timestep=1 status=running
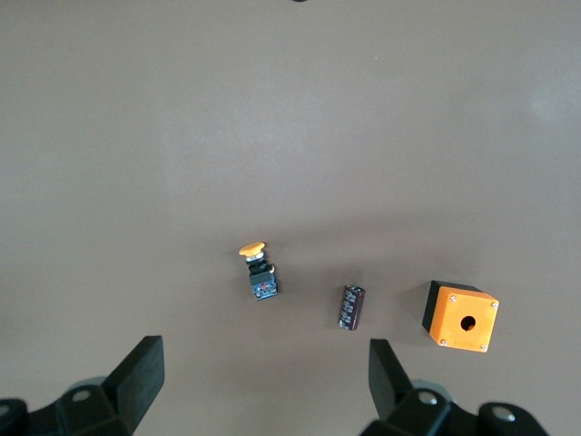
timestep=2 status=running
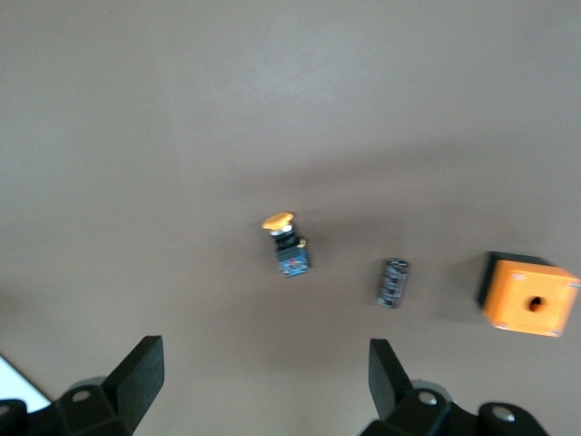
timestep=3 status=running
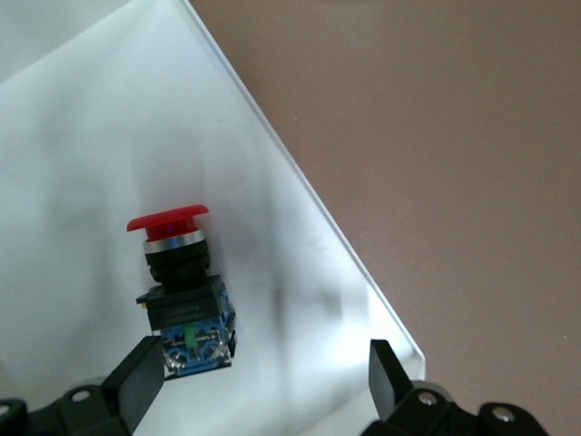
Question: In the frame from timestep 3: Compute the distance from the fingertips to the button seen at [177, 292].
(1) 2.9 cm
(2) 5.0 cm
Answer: (2) 5.0 cm

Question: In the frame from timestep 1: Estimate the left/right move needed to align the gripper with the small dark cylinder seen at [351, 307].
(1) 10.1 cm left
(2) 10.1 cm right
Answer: (2) 10.1 cm right

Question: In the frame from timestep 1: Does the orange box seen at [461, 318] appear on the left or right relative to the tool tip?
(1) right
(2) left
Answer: (1) right

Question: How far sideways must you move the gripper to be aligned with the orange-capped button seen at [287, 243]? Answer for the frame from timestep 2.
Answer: 0.7 cm right

